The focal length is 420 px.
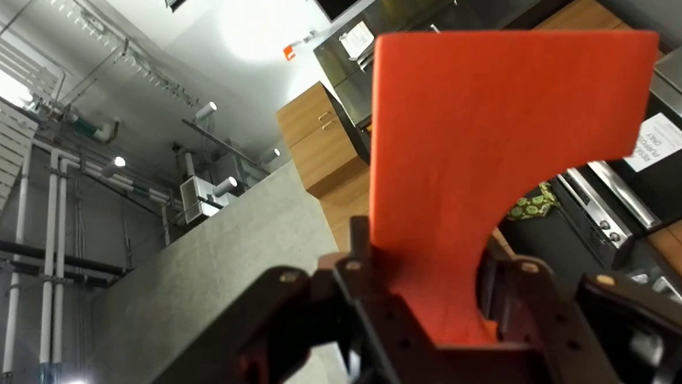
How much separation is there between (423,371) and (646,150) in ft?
7.507

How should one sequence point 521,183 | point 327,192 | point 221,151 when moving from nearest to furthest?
point 521,183 < point 327,192 < point 221,151

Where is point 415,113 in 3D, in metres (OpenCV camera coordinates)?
(0.020, -0.021, 0.117)

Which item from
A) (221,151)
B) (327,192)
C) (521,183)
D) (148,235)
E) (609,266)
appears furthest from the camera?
(221,151)

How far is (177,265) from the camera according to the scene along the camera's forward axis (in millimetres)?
3763

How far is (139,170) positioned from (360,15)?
138.47 inches

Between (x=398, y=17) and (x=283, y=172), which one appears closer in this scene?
(x=398, y=17)

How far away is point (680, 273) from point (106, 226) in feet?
14.963

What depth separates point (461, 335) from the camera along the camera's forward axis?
142mm

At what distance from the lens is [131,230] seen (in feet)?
15.013

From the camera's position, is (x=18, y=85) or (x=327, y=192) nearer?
(x=327, y=192)

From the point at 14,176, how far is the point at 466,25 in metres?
3.380

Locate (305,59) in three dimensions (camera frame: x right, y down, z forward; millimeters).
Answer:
(-423, -1573, 5075)

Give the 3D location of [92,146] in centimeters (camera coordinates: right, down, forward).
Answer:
(-269.5, -49.7, 461.1)

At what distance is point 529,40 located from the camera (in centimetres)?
10.8

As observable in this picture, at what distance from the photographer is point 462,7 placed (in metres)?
2.503

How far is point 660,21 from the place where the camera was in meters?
2.017

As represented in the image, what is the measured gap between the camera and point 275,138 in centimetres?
576.9

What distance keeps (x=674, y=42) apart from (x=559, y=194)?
87.0 centimetres

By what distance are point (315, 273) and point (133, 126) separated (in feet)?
17.530

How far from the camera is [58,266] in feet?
11.449

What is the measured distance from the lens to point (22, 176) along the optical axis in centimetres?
361.0

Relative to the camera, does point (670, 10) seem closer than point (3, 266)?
Yes
